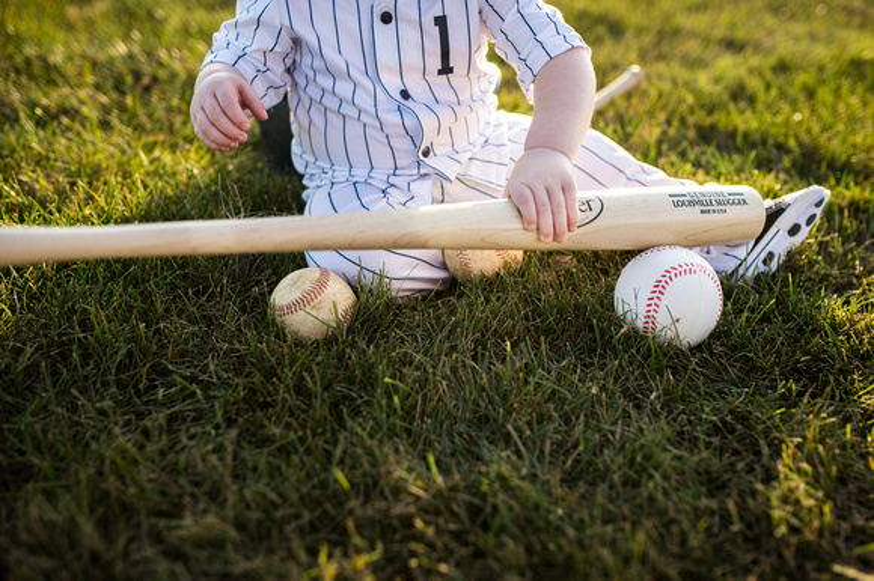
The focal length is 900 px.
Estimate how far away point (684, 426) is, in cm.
70.2
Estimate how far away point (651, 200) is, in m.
0.795
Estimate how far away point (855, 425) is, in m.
0.705
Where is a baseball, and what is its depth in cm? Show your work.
Location: (669, 295)
Endpoints: (620, 276), (719, 316)
Apparent size = √((719 - 620)² + (316 - 276)²) = 107 px
Real size ≈ 9.2 cm
Depth = focal length · real size / apparent size = 900 · 9.2 / 107 = 77.4 cm
